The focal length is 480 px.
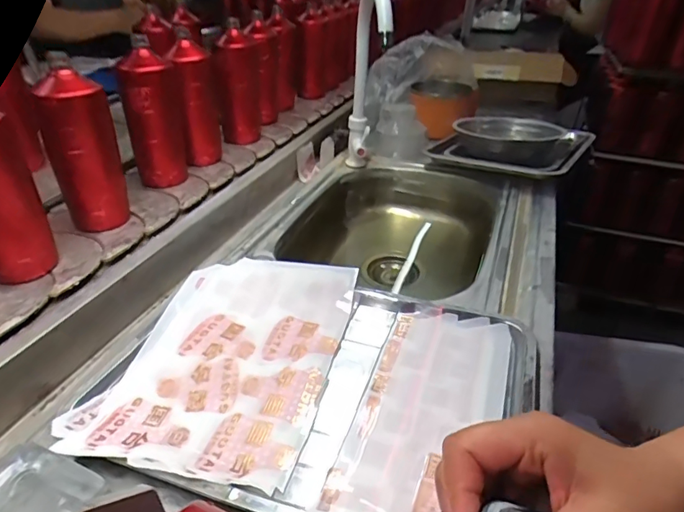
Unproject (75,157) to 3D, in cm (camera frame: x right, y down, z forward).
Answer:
(-33.1, -12.2, 60.9)

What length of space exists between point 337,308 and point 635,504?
1.186 feet

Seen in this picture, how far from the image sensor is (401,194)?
978 millimetres

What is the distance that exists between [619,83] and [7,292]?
1.559 metres

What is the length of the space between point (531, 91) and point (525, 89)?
0.018 metres

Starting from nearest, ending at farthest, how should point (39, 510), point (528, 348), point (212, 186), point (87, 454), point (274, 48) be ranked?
1. point (39, 510)
2. point (87, 454)
3. point (528, 348)
4. point (212, 186)
5. point (274, 48)

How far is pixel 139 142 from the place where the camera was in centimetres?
74.7

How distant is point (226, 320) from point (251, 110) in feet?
1.838

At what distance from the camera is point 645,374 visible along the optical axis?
112.5 centimetres

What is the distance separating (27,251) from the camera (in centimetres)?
55.3

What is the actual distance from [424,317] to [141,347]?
0.982 ft

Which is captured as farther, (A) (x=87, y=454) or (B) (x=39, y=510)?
(A) (x=87, y=454)

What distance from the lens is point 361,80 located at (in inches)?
33.11

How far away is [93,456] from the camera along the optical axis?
1.189ft

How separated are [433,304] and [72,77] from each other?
0.499m

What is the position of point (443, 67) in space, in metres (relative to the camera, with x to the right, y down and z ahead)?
(0.231, -0.426, 1.118)

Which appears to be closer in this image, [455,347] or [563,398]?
[455,347]

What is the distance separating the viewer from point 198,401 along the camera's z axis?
43.7 centimetres

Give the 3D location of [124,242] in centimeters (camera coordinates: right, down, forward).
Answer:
(-27.6, -1.6, 61.7)

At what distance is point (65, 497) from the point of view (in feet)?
1.032

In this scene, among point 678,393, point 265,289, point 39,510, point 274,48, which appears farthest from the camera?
point 678,393

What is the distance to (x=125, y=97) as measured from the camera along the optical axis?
2.351 feet
